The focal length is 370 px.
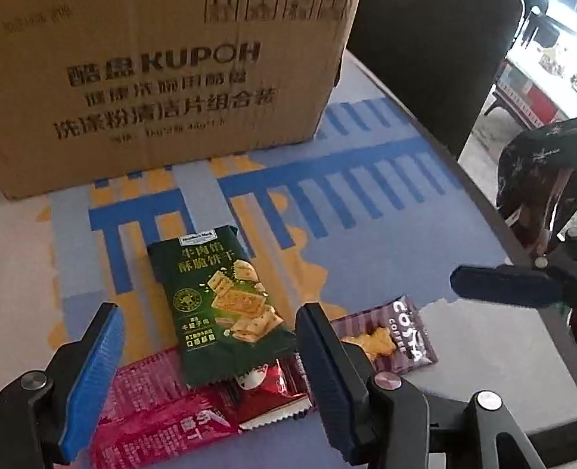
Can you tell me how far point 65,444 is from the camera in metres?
0.056

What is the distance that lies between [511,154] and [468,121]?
0.398 feet

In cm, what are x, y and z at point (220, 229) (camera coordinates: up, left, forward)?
(0.3, 3.8, 20.2)

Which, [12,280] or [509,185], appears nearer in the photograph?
[12,280]

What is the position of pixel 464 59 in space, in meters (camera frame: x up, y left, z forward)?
(0.295, -0.328, 0.546)

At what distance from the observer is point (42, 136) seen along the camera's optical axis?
0.538 ft

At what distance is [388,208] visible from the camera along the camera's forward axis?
10.10 inches

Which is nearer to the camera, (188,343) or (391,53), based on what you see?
(188,343)

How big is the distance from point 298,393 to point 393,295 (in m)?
0.089

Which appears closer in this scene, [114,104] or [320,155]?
[114,104]

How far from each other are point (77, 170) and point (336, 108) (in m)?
0.219

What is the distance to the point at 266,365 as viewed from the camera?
16.2 cm

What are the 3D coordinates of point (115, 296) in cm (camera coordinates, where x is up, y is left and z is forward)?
(-3.5, 9.3, 18.1)

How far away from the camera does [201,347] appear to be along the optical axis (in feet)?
0.493

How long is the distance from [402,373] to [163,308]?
0.137m

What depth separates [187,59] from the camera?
168mm

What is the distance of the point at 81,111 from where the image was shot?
0.539 feet

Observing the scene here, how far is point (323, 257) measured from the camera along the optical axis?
223 mm

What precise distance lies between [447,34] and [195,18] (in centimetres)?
58.5

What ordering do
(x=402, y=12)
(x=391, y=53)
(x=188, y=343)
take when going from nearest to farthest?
(x=188, y=343)
(x=402, y=12)
(x=391, y=53)

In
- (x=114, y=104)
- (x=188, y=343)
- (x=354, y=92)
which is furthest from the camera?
(x=354, y=92)

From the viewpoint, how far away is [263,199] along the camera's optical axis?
23.8 centimetres

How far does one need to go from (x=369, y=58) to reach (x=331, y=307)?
0.652m
